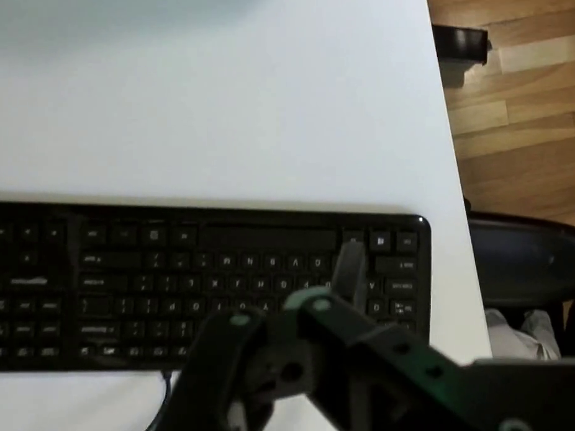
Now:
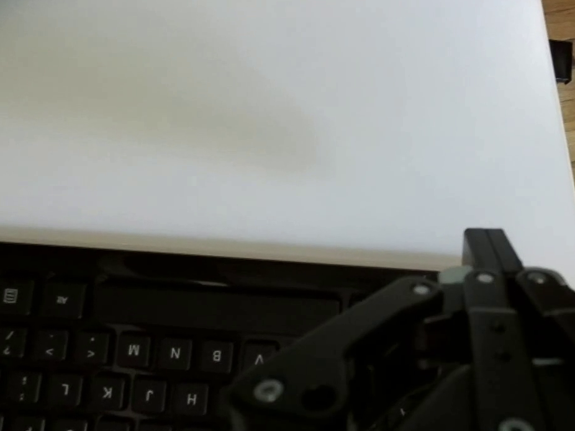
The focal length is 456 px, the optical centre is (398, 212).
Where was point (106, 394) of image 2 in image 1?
[214, 284]
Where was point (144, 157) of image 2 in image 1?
[219, 155]
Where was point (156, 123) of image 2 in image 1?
[225, 135]
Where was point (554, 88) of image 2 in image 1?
[446, 113]
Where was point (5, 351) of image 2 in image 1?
[155, 264]
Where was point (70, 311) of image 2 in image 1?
[189, 241]
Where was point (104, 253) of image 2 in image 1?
[203, 210]
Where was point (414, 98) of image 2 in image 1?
[371, 119]
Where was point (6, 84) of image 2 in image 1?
[131, 113]
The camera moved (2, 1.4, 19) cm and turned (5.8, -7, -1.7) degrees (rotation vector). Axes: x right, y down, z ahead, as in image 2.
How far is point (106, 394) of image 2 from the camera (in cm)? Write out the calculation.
Match in image 1: (214, 284)
Lens distortion: small
With the camera's turn undone = (214, 284) rotated by (-5.8, 7, 1.7) degrees = (270, 324)
Parallax in x = 270 − 106 = 164 px
Pixels from centre = 270 − 398 = -128 px
Depth = (focal length × move right − pixels from centre × move ahead) ÷ parallax = (456 × 2 − (-128) × 19) ÷ 164 = (912 − (-2432)) ÷ 164 = 3344 ÷ 164 = 20.4 cm
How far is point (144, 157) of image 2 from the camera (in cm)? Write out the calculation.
Match in image 1: (219, 155)
Lens distortion: small
With the camera's turn undone = (219, 155) rotated by (-5.8, 7, 1.7) degrees = (283, 199)
Parallax in x = 283 − 144 = 139 px
Pixels from centre = 283 − 398 = -115 px
Depth = (focal length × move right − pixels from centre × move ahead) ÷ parallax = (456 × 2 − (-115) × 19) ÷ 139 = (912 − (-2185)) ÷ 139 = 3097 ÷ 139 = 22.3 cm
